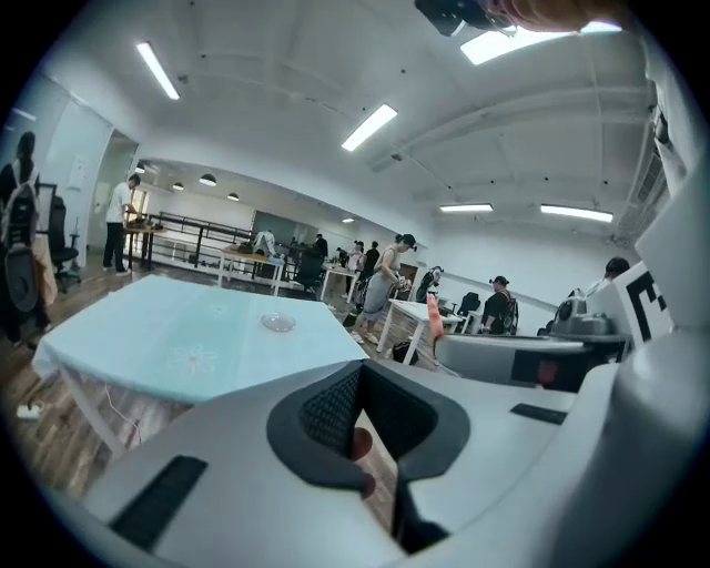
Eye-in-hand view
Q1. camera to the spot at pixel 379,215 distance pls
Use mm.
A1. 3915 mm

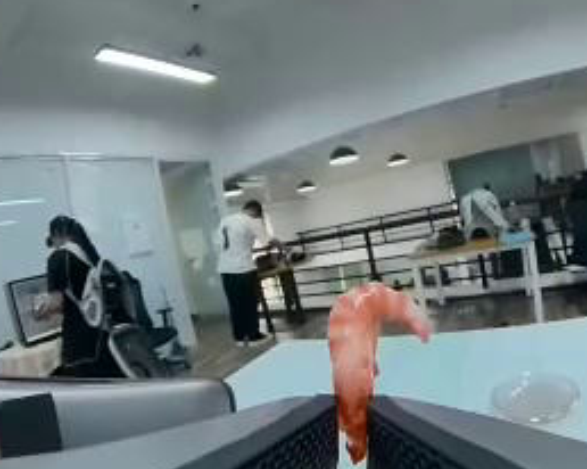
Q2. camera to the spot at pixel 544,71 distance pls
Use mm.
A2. 2360 mm

